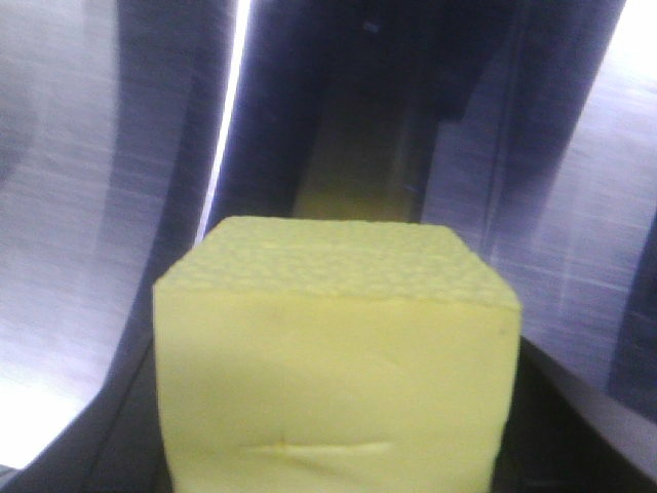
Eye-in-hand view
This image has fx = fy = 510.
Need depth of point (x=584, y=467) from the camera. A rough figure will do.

7 centimetres

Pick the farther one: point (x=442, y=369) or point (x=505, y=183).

point (x=505, y=183)

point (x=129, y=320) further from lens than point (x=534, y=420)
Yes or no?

yes

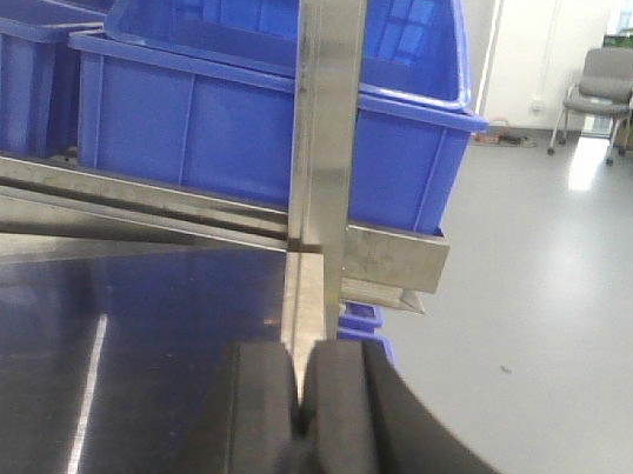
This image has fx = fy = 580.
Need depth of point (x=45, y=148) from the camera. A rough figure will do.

70 centimetres

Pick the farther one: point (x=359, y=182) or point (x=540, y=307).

point (x=540, y=307)

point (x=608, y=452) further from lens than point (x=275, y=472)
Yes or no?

yes

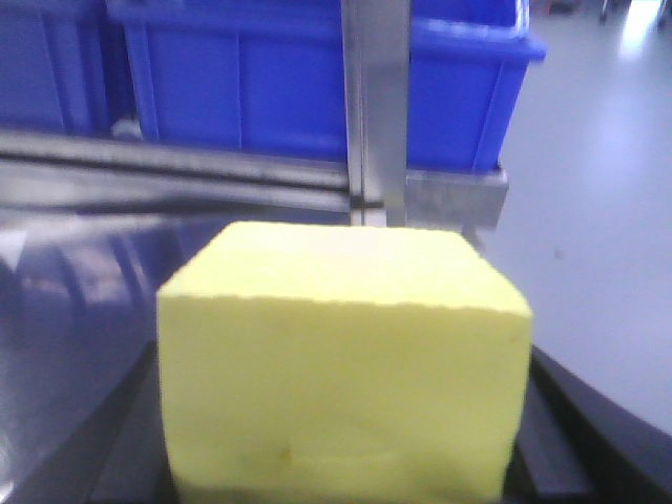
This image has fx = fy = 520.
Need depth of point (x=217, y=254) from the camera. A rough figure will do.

9 centimetres

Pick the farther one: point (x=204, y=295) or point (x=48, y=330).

point (x=48, y=330)

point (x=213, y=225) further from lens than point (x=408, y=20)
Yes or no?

yes

